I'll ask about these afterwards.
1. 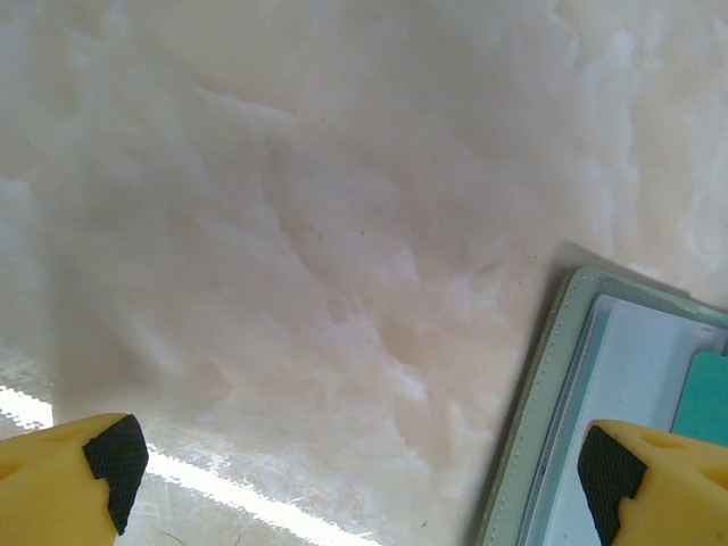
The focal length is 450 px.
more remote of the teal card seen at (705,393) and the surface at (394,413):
The teal card seen at (705,393)
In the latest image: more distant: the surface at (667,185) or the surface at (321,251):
The surface at (667,185)
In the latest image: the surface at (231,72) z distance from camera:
0.101 m
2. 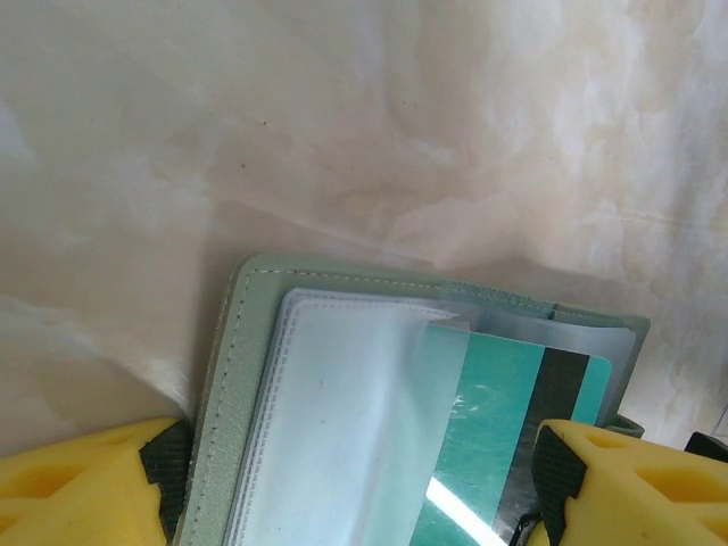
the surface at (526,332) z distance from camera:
0.139 m
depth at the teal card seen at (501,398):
0.125 m
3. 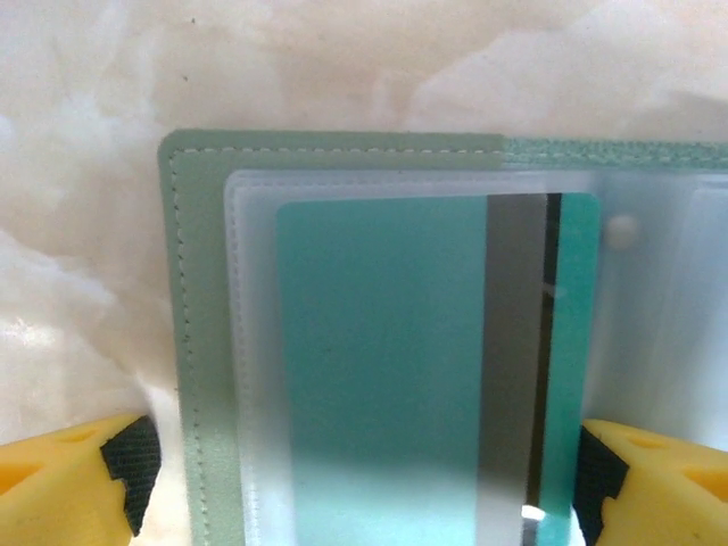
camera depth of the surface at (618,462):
0.076 m
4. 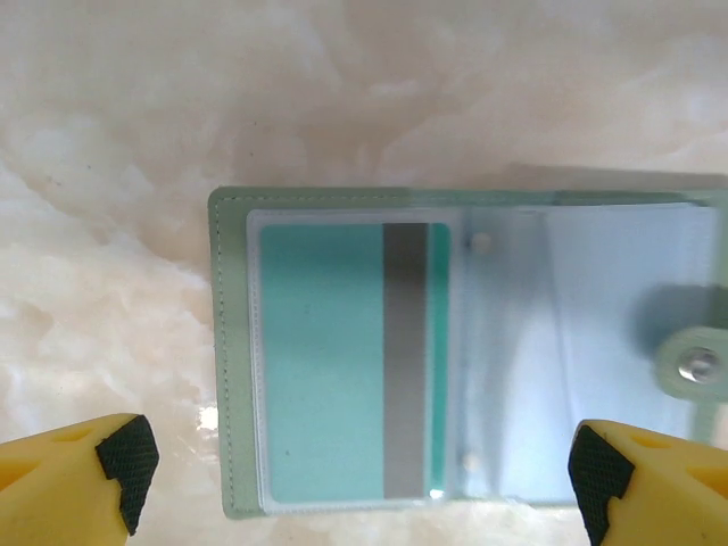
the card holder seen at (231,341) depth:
0.146 m
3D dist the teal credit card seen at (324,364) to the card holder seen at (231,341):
0.034 m
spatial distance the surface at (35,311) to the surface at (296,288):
0.090 m
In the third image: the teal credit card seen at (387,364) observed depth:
0.078 m
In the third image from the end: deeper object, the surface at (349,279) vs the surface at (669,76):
The surface at (669,76)
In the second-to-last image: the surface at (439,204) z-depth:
0.072 m
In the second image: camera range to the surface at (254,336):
0.094 m
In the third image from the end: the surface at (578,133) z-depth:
0.137 m
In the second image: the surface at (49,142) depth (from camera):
0.068 m
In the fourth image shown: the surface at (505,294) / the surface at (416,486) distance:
0.067 m
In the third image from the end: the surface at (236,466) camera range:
0.098 m
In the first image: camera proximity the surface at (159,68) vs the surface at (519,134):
The surface at (159,68)
